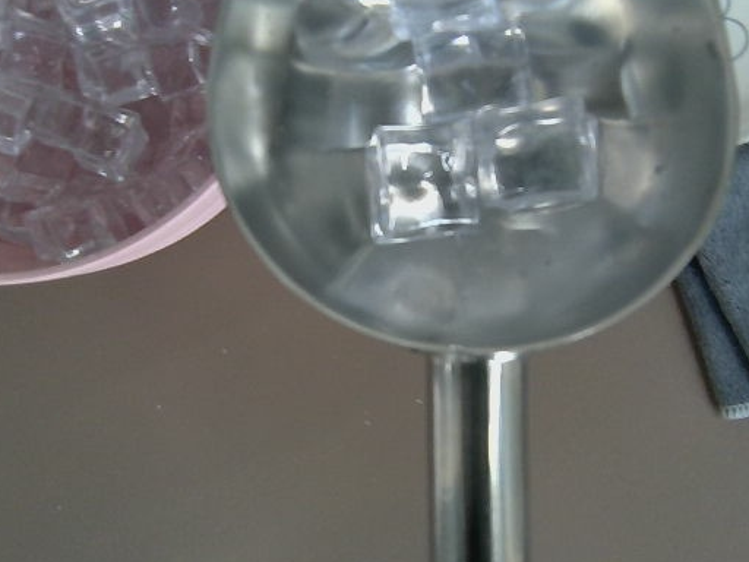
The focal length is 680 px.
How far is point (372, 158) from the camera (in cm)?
14.3
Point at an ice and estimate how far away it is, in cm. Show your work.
Pixel: (422, 171)
Opposite edges: (418, 128), (426, 238)
Span in the image = sqrt((426 - 418)^2 + (238 - 128)^2) = 110 px
Real span: about 2.3 cm
Depth = focal length * real span / span in the image = 680 * 2.3 / 110 = 14.2 cm
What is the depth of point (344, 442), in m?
0.303
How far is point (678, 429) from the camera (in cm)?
29.8
